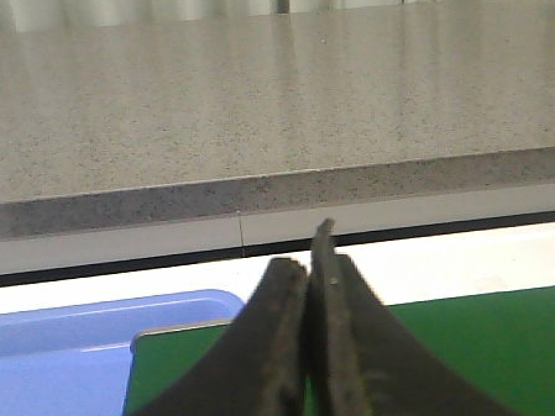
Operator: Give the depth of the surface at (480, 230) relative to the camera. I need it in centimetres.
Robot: About 64.0cm.
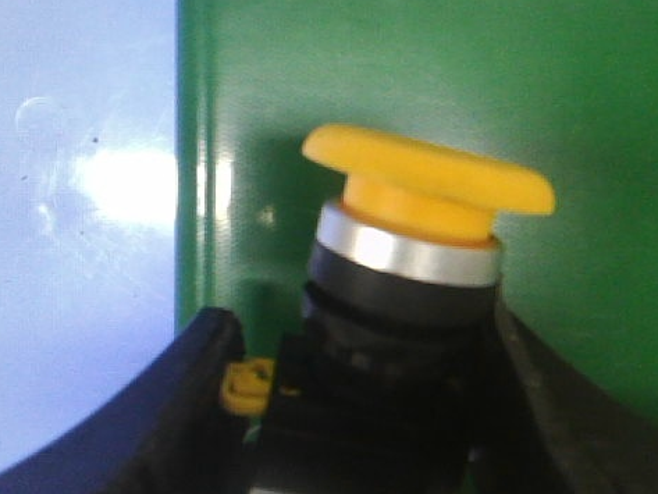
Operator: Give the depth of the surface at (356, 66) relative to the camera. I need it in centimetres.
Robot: About 13.7cm.
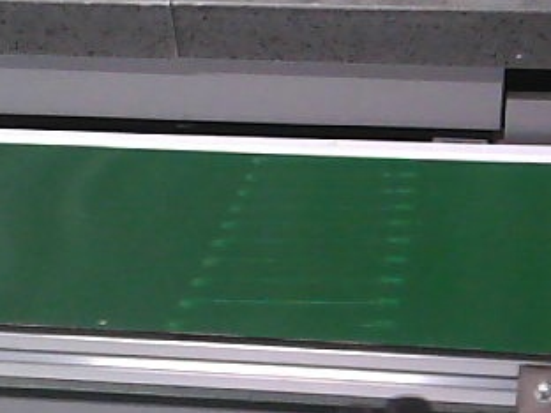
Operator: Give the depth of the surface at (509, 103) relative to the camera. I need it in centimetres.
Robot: About 58.3cm.
